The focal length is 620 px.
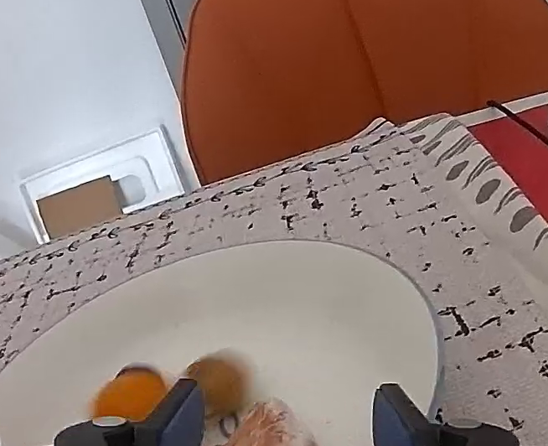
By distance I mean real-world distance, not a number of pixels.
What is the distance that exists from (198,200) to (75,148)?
1346mm

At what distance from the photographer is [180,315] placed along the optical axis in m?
0.296

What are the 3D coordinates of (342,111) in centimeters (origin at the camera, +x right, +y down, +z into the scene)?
(8.2, -13.5, 74.5)

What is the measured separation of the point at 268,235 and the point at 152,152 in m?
1.385

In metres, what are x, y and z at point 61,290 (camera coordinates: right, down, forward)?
(-0.149, 0.046, 0.419)

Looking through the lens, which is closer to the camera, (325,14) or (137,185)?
(325,14)

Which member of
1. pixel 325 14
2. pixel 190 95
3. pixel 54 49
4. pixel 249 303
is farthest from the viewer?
pixel 54 49

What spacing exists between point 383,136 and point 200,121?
0.857ft

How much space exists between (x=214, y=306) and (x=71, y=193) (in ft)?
5.001

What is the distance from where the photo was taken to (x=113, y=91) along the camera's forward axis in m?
1.664

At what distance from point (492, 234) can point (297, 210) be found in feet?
0.454

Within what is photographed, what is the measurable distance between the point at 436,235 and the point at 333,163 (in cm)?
15.4

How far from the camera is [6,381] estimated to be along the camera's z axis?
0.269m

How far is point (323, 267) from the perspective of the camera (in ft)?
0.895

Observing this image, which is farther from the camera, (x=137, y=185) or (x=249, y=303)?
(x=137, y=185)

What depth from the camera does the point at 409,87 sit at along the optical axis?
75.7 centimetres

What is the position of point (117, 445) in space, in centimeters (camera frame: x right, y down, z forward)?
(-2.5, 3.5, 9.3)

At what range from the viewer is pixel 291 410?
0.216 metres

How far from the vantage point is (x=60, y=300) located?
0.408 m

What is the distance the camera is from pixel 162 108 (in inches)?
66.61

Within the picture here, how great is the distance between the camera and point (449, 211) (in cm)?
34.4

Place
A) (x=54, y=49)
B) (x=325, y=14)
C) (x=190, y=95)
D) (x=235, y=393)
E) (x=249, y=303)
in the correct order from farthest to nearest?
(x=54, y=49) → (x=325, y=14) → (x=190, y=95) → (x=249, y=303) → (x=235, y=393)

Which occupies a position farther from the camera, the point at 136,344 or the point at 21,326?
the point at 21,326
